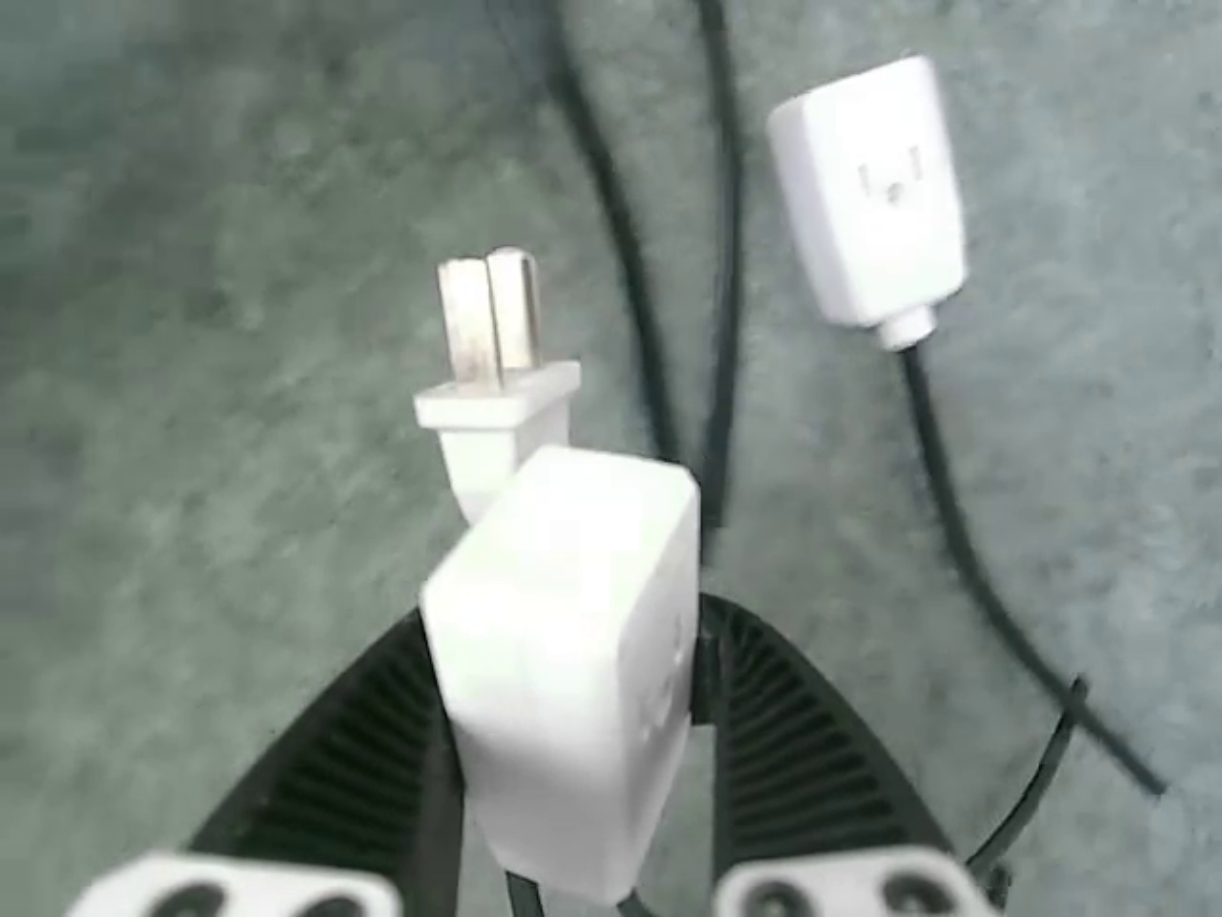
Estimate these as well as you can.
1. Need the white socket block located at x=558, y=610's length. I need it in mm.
Approximately 61 millimetres.
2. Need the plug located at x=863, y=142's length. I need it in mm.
Approximately 55 millimetres.
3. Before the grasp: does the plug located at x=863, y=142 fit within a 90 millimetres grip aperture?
Yes.
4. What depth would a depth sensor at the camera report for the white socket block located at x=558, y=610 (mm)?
Approximately 97 millimetres.
